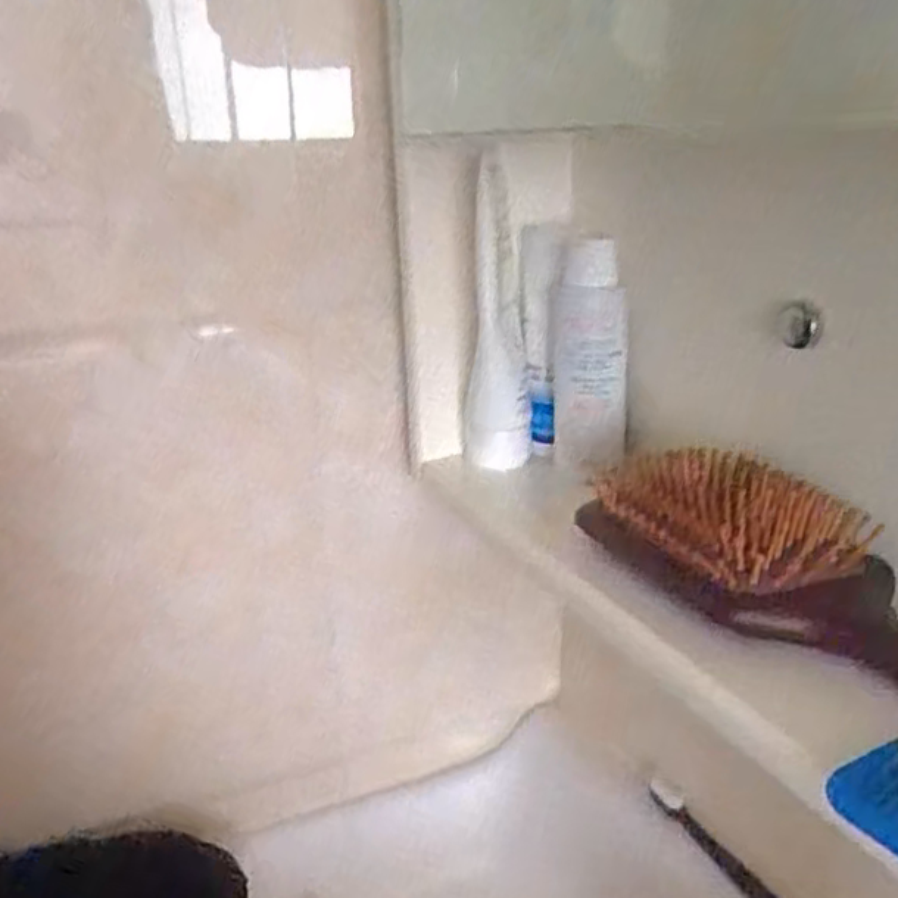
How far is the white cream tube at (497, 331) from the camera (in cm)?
50.5
